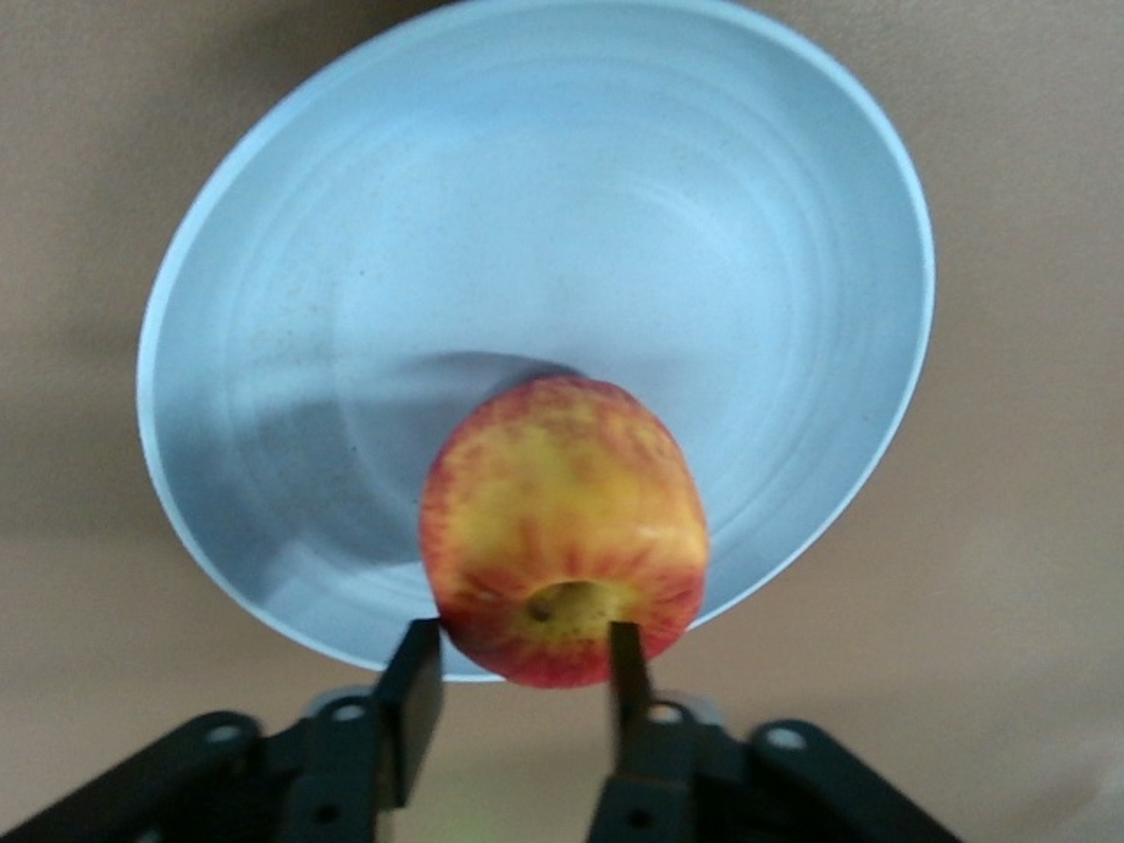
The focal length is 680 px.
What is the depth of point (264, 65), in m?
0.134
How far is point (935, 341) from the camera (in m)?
0.226
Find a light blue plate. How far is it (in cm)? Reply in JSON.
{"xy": [527, 194], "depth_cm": 15.5}
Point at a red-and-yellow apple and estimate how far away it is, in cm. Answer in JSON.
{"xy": [564, 534], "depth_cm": 14.4}
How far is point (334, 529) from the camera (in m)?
0.193
